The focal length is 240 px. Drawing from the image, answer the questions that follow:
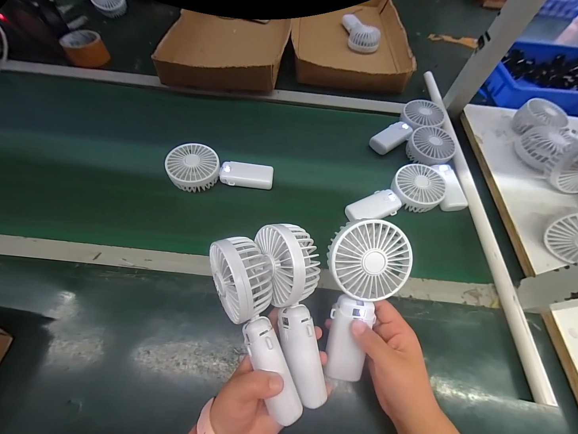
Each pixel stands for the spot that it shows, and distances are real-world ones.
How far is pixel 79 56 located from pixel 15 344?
0.649 meters

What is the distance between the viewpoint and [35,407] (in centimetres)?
27.0

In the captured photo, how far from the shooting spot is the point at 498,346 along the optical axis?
33.7 cm

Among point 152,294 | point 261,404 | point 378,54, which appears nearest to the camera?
point 261,404

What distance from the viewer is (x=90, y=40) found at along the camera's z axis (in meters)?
0.604

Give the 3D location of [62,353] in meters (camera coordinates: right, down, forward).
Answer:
(-0.278, 0.167, 0.298)

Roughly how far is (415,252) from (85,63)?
2.940ft

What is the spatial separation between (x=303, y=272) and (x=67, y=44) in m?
0.798

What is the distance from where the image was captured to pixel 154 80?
60.0cm

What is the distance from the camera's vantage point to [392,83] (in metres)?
0.582

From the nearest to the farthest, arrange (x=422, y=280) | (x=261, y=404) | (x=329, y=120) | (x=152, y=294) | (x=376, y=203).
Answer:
(x=261, y=404) → (x=152, y=294) → (x=422, y=280) → (x=376, y=203) → (x=329, y=120)

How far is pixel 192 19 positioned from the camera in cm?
66.4

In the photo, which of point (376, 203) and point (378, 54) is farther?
point (378, 54)

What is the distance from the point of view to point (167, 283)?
343 millimetres

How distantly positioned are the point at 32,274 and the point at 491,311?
707 mm

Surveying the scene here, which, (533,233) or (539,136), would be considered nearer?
(533,233)

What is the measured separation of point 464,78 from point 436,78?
4.66 inches

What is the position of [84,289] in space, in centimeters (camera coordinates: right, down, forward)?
(-27.8, 9.8, 33.0)

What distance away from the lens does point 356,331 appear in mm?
258

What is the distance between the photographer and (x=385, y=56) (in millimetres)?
689

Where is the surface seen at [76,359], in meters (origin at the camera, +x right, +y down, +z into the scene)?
(-0.256, 0.171, 0.293)

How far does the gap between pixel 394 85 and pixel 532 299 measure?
0.507 meters

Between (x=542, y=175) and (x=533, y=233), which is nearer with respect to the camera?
(x=533, y=233)
